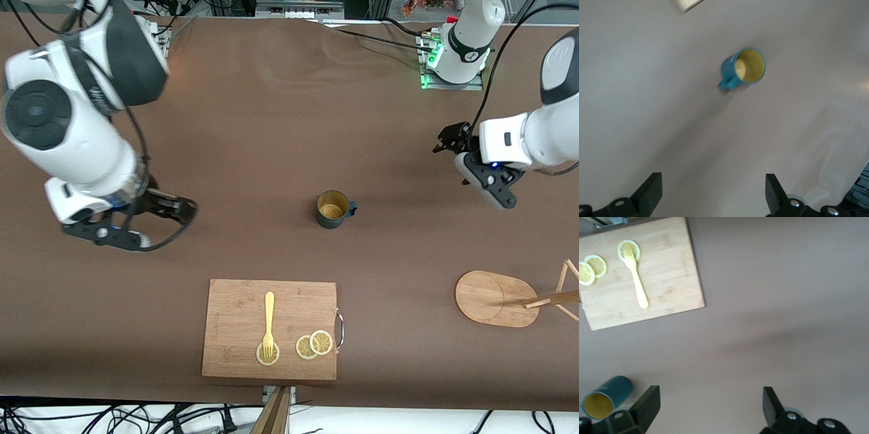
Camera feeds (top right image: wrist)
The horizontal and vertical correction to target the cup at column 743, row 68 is 5.9cm to the right and 14.6cm up.
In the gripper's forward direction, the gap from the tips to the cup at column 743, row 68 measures 32.0cm.
